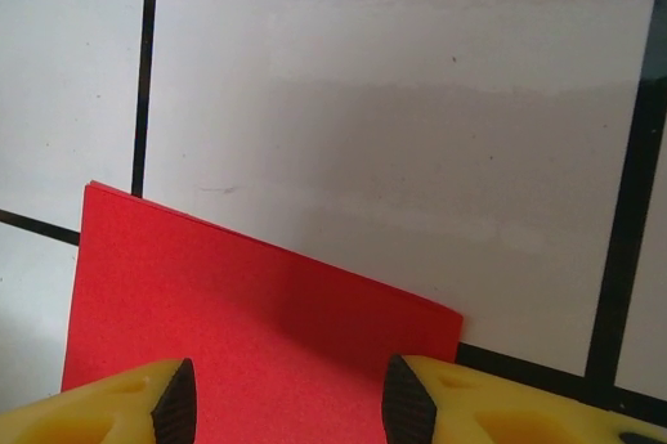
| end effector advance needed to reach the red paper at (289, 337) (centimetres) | 1.3 |
